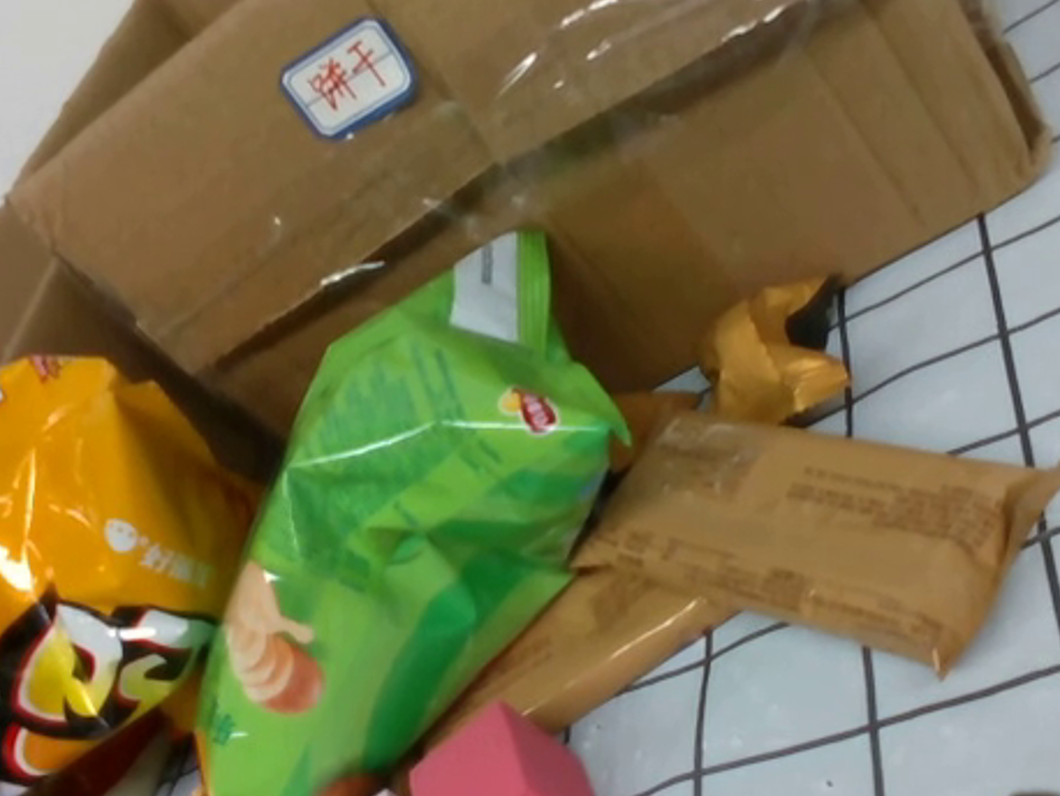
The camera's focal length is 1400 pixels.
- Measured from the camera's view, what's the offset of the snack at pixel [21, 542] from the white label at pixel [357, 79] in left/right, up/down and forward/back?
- Left by 8.4 centimetres; down by 12.4 centimetres; back by 1.5 centimetres.
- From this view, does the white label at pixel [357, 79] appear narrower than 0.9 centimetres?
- No.
